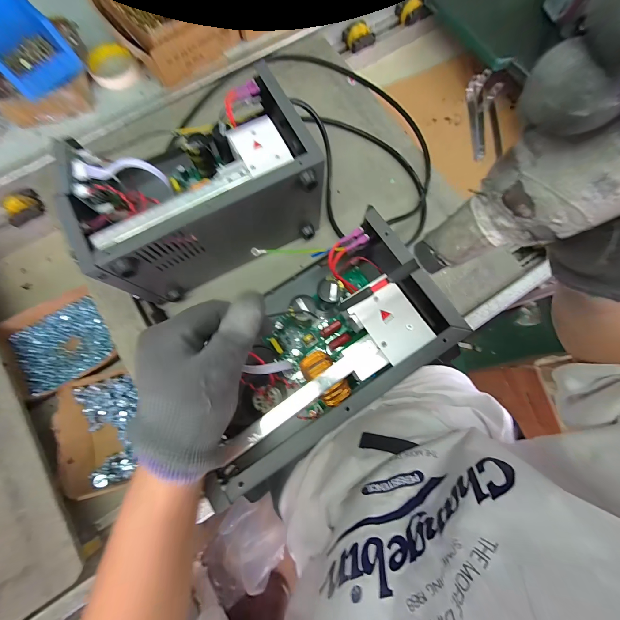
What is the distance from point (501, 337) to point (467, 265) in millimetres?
860

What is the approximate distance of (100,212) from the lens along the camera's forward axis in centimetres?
33.6

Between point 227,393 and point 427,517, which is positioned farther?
point 427,517

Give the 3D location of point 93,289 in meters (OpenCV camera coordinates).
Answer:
(-0.335, -0.032, 0.433)

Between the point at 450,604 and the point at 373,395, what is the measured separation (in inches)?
5.74

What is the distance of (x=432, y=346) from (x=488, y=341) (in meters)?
1.070

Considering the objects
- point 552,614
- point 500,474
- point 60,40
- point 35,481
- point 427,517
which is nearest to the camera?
point 552,614

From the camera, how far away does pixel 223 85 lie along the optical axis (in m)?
0.522

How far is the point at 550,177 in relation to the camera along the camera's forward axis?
0.092 meters

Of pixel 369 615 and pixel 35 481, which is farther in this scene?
pixel 35 481

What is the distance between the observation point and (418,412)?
391 mm

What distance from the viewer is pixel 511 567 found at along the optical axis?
18.3 cm

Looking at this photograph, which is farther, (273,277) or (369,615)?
(273,277)

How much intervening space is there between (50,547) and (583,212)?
60.7 cm

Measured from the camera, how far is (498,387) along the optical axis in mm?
906

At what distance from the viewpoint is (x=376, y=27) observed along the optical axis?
598 millimetres

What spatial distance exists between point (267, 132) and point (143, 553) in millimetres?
398

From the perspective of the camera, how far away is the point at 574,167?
3.44 inches

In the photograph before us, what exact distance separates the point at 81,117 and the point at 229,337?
61.7 centimetres

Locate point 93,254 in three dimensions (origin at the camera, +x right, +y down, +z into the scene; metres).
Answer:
(-0.219, -0.057, 0.283)

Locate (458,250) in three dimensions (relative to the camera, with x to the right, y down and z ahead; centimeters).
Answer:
(6.7, -2.7, 12.6)

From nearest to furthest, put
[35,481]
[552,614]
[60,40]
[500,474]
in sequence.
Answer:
[552,614], [500,474], [35,481], [60,40]

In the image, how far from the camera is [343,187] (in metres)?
0.476
